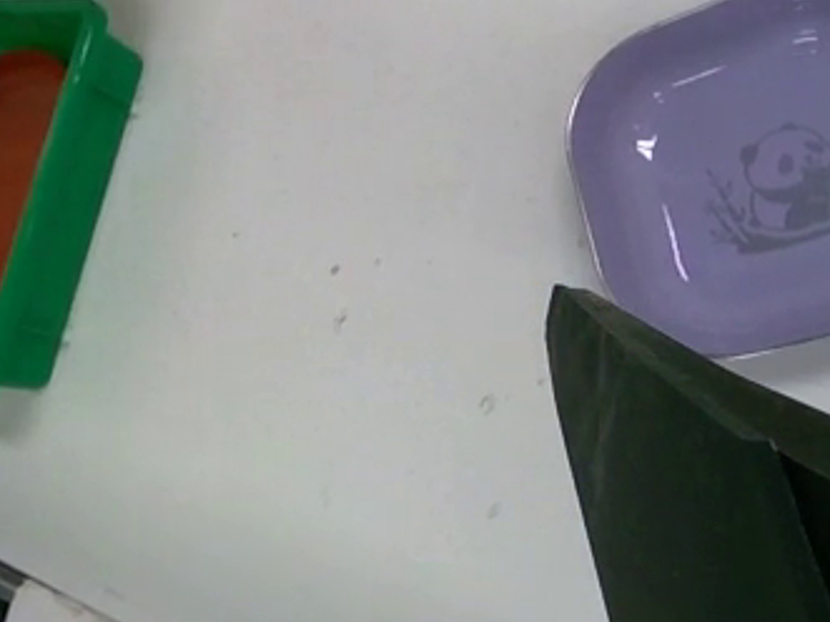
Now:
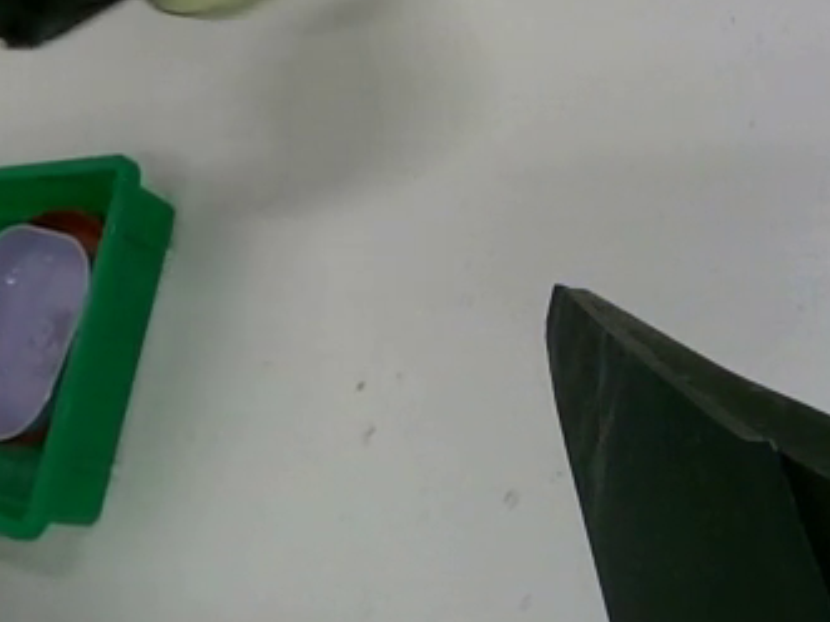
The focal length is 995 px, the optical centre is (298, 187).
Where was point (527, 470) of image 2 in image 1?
[508, 375]
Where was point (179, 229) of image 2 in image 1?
[146, 81]
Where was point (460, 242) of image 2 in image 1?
[455, 124]
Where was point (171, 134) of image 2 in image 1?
out of view
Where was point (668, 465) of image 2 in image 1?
on the gripper
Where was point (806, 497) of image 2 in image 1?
on the gripper
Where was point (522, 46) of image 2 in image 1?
out of view
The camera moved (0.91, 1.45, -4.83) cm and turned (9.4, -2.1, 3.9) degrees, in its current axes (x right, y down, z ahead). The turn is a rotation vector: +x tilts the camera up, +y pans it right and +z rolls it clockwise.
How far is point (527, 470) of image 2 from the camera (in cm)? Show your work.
Same point in image 1: (508, 375)
Lens distortion: small
With the camera's turn undone = (508, 375) rotated by (-9.4, 2.1, -3.9) degrees = (576, 536)
Disparity in y = 536 - 470 = 66 px
Pixels from centre = 536 - 187 = 349 px
Depth = (focal length * move down - pixels from centre * move ahead) / disparity = (995 * 1.45 - 349 * (-4.83)) / 66 = (1442.75 - (-1685.67)) / 66 = 3128.42 / 66 = 47.4 cm
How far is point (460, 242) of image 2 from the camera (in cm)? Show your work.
Same point in image 1: (455, 124)
Lens distortion: small
With the camera's turn undone = (455, 124) rotated by (-9.4, 2.1, -3.9) degrees = (494, 276)
Disparity in x = 494 - 460 = 34 px
Pixels from centre = 494 - 298 = 196 px
Depth = (focal length * move right - pixels from centre * move ahead) / disparity = (995 * 0.91 - 196 * (-4.83)) / 34 = (905.45 - (-946.68)) / 34 = 1852.13 / 34 = 54.5 cm
